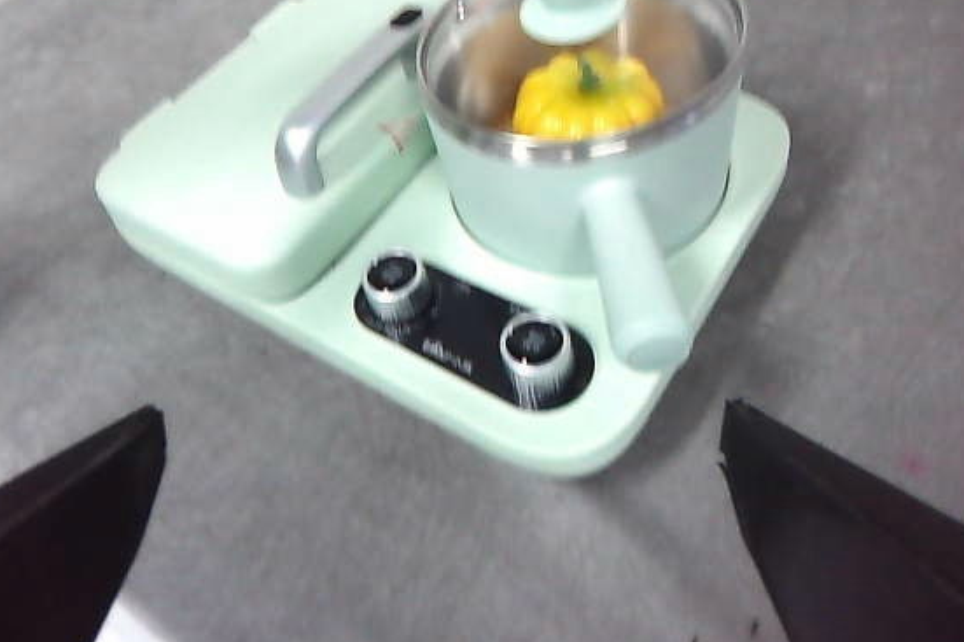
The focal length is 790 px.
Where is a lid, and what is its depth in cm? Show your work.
Pixel: (593, 20)
Endpoints: (418, 54), (743, 42)
Apparent size = sqrt((743 - 418)^2 + (54 - 42)^2) = 325 px
True size ≈ 15.4 cm
Distance from the camera = focal length * true size / apparent size = 790 * 15.4 / 325 = 37.4 cm
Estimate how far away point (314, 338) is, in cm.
41.2
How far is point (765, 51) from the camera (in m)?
0.57
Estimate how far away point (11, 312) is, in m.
0.55
